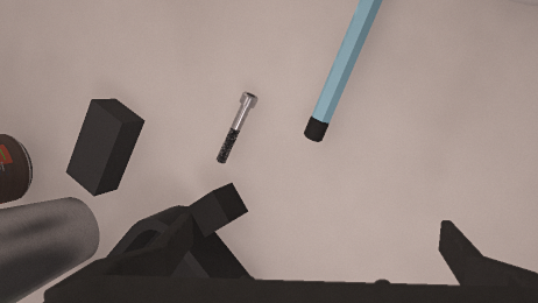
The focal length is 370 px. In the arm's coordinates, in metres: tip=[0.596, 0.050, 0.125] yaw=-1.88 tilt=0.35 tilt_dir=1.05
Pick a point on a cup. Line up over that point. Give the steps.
Cup: pixel (9, 256)
Spot straight below the gripper: (346, 200)
Offset right in the picture ≈ -0.179 m
Offset up in the picture ≈ -0.039 m
Picture right, in the arm's axes = (cos(yaw), sin(yaw)) = (cos(-1.88), sin(-1.88)) = (-0.304, -0.953)
Picture up, in the arm's axes = (-sin(yaw), cos(yaw)) = (0.953, -0.304)
Move = offset right × picture right + offset up × picture up = -0.179 × (-0.304, -0.953) + (-0.039) × (0.953, -0.304) = (0.017, 0.182) m
New position = tip + move = (0.596, 0.050) + (0.017, 0.182) = (0.613, 0.232) m
Length of the move = √(0.017² + 0.182²) = 0.183 m
Lined up before moving (within 0.02 m)? 0.183 ≥ 0.02, so no
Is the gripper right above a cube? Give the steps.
Cube: pixel (218, 209)
Spot straight below the gripper: (346, 200)
Offset right in the picture ≈ -0.068 m
Offset up in the picture ≈ -0.008 m
Picture right, in the arm's axes = (cos(yaw), sin(yaw)) = (cos(-1.88), sin(-1.88)) = (-0.304, -0.953)
Picture up, in the arm's axes = (-sin(yaw), cos(yaw)) = (0.953, -0.304)
Move = offset right × picture right + offset up × picture up = -0.068 × (-0.304, -0.953) + (-0.008) × (0.953, -0.304) = (0.013, 0.067) m
New position = tip + move = (0.596, 0.050) + (0.013, 0.067) = (0.609, 0.117) m
Length of the move = √(0.013² + 0.067²) = 0.068 m
Lined up (within 0.02 m)? 0.068 ≥ 0.02, so no
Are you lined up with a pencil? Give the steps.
Pencil: pixel (356, 34)
Spot straight below the gripper: (346, 200)
Offset right in the picture ≈ 0.005 m
Offset up in the picture ≈ 0.087 m
Picture right, in the arm's axes = (cos(yaw), sin(yaw)) = (cos(-1.88), sin(-1.88)) = (-0.304, -0.953)
Picture up, in the arm's axes = (-sin(yaw), cos(yaw)) = (0.953, -0.304)
Move = offset right × picture right + offset up × picture up = 0.005 × (-0.304, -0.953) + 0.087 × (0.953, -0.304) = (0.081, -0.031) m
New position = tip + move = (0.596, 0.050) + (0.081, -0.031) = (0.677, 0.019) m
Length of the move = √(0.081² + (-0.031)²) = 0.087 m
Lined up (within 0.02 m)? 0.087 ≥ 0.02, so no
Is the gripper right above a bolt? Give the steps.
Bolt: pixel (236, 125)
Spot straight below the gripper: (346, 200)
Offset right in the picture ≈ -0.064 m
Offset up in the picture ≈ 0.038 m
Picture right, in the arm's axes = (cos(yaw), sin(yaw)) = (cos(-1.88), sin(-1.88)) = (-0.304, -0.953)
Picture up, in the arm's axes = (-sin(yaw), cos(yaw)) = (0.953, -0.304)
Move = offset right × picture right + offset up × picture up = -0.064 × (-0.304, -0.953) + 0.038 × (0.953, -0.304) = (0.056, 0.049) m
New position = tip + move = (0.596, 0.050) + (0.056, 0.049) = (0.652, 0.099) m
Length of the move = √(0.056² + 0.049²) = 0.074 m
Lined up (within 0.02 m)? 0.074 ≥ 0.02, so no
